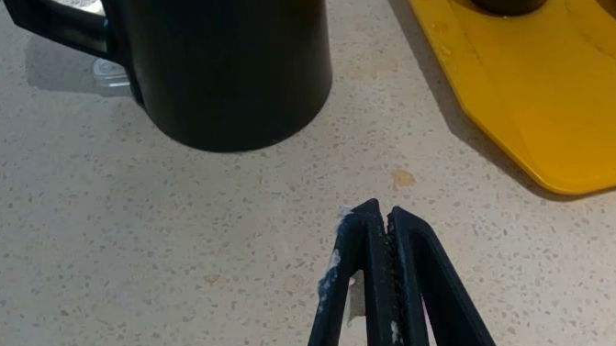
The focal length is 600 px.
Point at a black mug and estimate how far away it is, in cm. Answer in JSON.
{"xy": [212, 27], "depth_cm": 31.0}
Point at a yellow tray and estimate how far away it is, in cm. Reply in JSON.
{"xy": [611, 102], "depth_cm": 41.0}
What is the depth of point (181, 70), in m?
0.34
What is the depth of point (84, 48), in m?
0.37
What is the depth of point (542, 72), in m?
0.42
